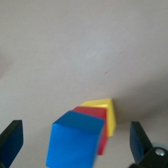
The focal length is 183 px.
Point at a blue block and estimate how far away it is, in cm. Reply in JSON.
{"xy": [74, 146], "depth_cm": 16.3}
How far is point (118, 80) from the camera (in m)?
0.322
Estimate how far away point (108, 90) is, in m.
0.326
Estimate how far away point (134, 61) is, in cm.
31.6
